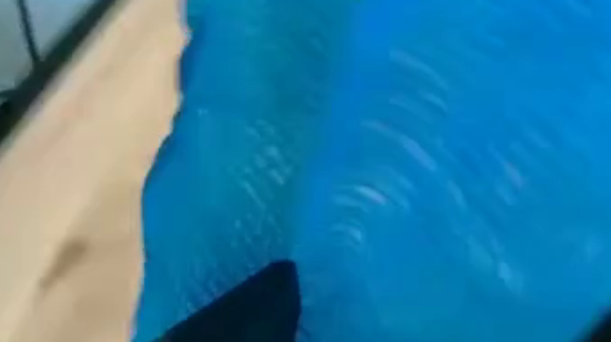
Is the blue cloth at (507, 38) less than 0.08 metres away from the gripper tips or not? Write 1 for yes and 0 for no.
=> 1
